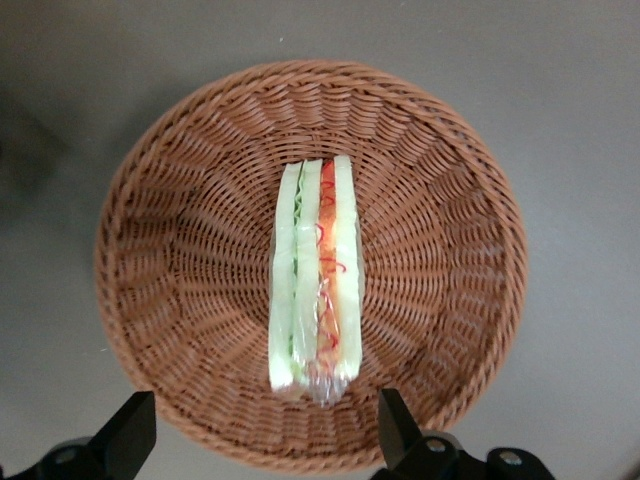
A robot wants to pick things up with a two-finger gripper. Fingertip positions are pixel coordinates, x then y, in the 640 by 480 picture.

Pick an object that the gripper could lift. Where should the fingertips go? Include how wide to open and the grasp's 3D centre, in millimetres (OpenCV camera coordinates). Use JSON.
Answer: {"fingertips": [[254, 268], [372, 268]], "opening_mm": 73, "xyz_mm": [-5, 14, 239]}

